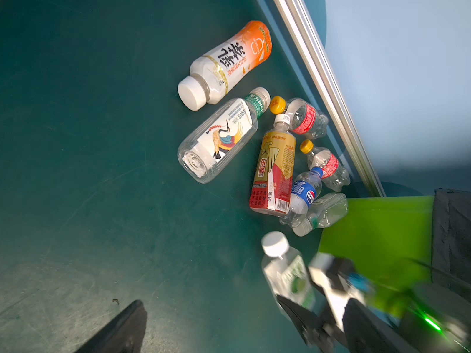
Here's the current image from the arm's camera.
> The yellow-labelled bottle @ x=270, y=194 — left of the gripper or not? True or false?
false
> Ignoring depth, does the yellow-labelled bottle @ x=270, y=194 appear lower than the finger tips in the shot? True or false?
false
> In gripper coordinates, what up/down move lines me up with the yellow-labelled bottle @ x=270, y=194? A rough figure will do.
7 centimetres down
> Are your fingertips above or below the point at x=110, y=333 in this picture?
above
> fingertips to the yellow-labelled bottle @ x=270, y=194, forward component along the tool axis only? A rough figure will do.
23 centimetres
